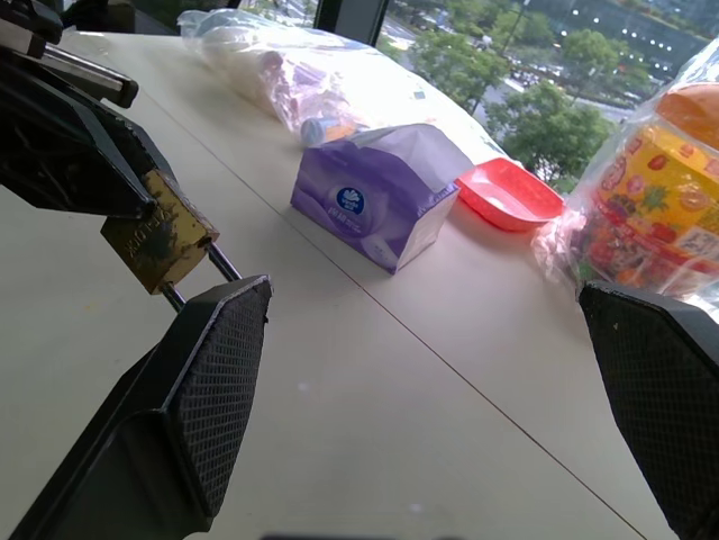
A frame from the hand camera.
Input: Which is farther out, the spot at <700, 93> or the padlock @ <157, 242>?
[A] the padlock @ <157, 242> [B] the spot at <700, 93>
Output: [B]
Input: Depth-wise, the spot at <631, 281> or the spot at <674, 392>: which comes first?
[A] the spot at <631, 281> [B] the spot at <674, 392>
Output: [B]
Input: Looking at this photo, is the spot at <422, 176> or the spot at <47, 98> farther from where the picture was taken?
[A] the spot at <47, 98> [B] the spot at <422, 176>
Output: [B]
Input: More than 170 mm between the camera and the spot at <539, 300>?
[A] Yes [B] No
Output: [A]
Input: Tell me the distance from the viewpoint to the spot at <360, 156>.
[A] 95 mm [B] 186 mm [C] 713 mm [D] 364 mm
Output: [D]
